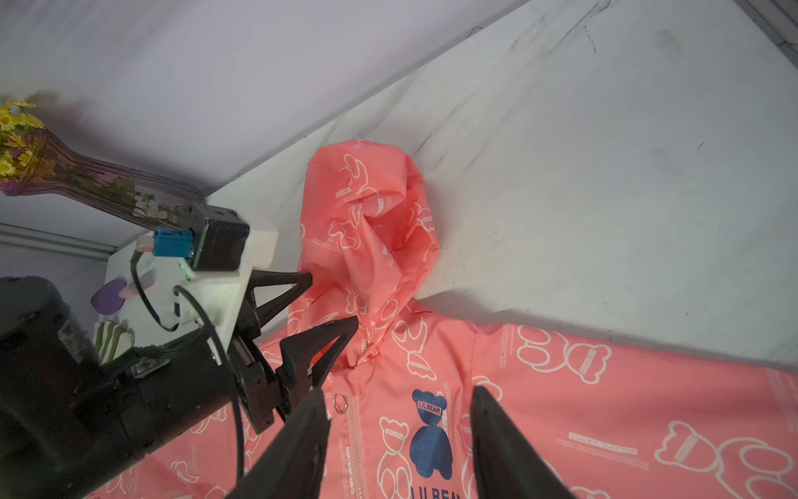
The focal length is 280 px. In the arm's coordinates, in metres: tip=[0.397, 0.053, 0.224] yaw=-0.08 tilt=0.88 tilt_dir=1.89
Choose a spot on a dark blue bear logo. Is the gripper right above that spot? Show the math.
Dark blue bear logo: at (429, 432)
Where the gripper would land: (485, 369)
Error right in the picture: about -0.058 m
Error up in the picture: about -0.055 m
Picture right, in the arm's axes = (cos(yaw), sin(yaw)) = (cos(-0.08), sin(-0.08)) = (0.997, -0.080)
Picture up, in the arm's axes = (-sin(yaw), cos(yaw)) = (0.080, 0.997)
Move = error right * picture right + error up * picture up = -0.058 * (0.997, -0.080) + (-0.055) * (0.080, 0.997) = (-0.062, -0.050) m
Target = tip + move = (0.397, 0.053) + (-0.062, -0.050) = (0.335, 0.003) m
Length of the move = sqrt((-0.062)^2 + (-0.050)^2) = 0.080 m
Lined up (within 0.02 m)? 0.080 >= 0.02, so no
